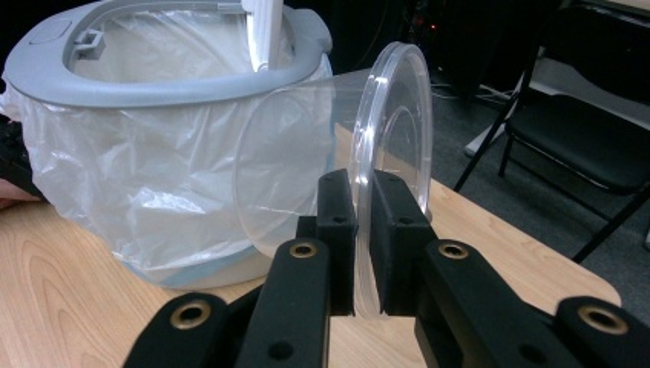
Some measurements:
Please determine whether the bin at (177, 85) is closer to the camera than pixel (567, 290).
=> yep
